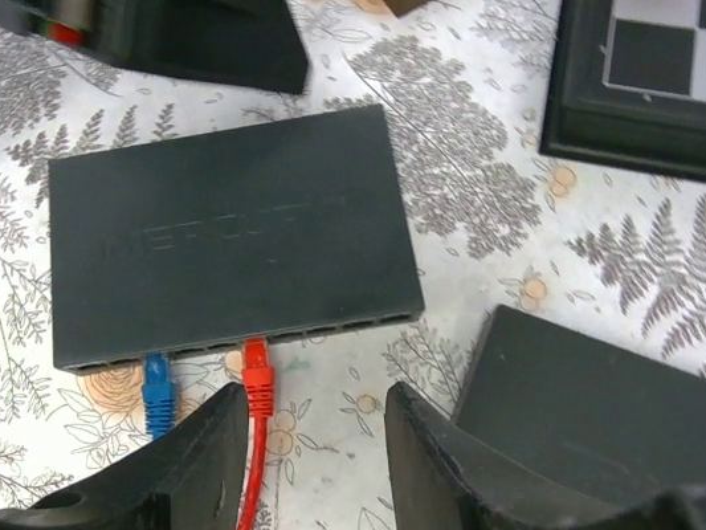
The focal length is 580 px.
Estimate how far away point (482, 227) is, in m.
0.271
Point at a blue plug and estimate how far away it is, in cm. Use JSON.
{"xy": [156, 395], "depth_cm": 24.3}
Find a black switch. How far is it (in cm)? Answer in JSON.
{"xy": [228, 239], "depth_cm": 25.0}
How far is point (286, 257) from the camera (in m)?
0.247
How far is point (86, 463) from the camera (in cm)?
25.4
